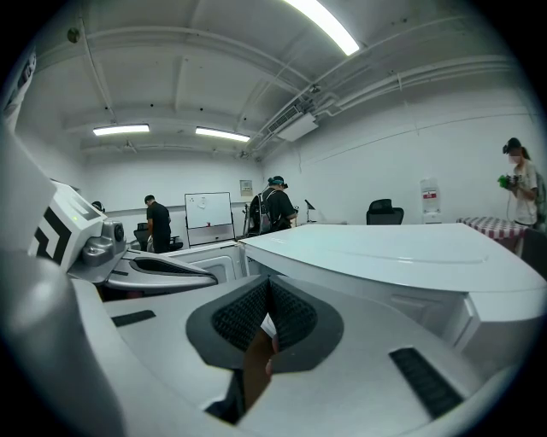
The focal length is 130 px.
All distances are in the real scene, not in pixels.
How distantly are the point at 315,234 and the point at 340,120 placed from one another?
9.748 ft

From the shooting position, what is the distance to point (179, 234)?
10.066 feet

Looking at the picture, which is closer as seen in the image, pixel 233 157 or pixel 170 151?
pixel 170 151

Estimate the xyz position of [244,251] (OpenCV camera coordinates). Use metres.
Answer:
(-0.065, 0.084, 0.284)

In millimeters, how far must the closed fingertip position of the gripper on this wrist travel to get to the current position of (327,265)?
68

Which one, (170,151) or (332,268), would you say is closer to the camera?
(332,268)

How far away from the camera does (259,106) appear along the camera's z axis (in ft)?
7.777

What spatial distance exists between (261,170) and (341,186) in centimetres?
302.2

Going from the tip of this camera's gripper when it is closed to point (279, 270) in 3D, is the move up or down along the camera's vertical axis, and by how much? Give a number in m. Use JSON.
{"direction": "down", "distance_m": 0.033}

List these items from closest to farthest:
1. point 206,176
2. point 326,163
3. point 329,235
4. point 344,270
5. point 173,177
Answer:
point 344,270 < point 329,235 < point 326,163 < point 173,177 < point 206,176

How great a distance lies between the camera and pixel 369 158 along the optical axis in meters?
1.823

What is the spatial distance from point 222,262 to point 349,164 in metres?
2.670

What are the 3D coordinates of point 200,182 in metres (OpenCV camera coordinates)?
(-2.082, -0.934, 3.405)

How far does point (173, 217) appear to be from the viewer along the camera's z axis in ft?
9.864

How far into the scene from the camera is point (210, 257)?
24.5 centimetres

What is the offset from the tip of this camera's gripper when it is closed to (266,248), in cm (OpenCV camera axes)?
(-0.3, 0.5, 10.5)

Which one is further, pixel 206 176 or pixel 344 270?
pixel 206 176

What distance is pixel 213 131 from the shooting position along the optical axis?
220.6 centimetres

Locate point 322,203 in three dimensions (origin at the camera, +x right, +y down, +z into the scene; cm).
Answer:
(110.6, -24.0, 272.6)

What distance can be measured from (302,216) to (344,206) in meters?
1.125

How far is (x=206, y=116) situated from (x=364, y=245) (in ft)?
11.533

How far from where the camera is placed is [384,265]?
0.314 ft

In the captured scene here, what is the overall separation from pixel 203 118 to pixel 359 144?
3.254 metres

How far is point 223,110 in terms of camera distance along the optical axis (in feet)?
7.621

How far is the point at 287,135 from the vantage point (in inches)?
107.78

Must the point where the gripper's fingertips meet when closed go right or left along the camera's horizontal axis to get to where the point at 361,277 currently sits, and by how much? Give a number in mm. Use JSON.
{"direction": "right", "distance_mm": 83}

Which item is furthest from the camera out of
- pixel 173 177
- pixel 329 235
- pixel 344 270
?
pixel 173 177
